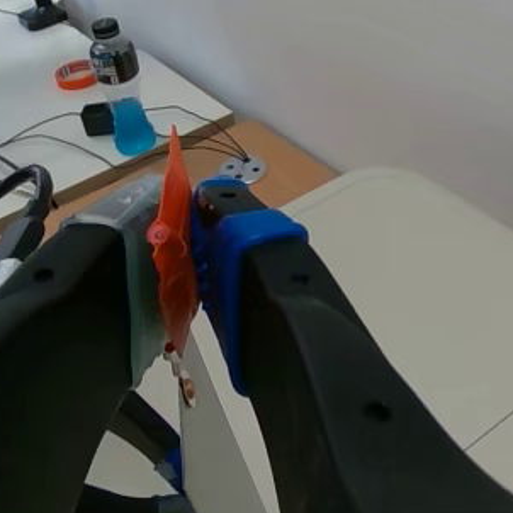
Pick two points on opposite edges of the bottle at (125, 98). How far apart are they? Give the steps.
True size ≈ 22.7 cm
Edge pixels: (103, 18), (141, 152)
Size in pixels = √((141 − 103)² + (152 − 18)²) = 139 px
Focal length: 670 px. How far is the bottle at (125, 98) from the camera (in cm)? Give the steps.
Distance = focal length × true size ÷ size in pixels = 670 × 22.7 ÷ 139 = 109.4 cm
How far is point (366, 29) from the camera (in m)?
0.83
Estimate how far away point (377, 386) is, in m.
0.07
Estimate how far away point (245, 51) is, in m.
1.10
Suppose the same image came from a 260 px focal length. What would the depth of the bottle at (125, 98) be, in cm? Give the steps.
Distance = focal length × true size ÷ size in pixels = 260 × 22.7 ÷ 139 = 42.5 cm
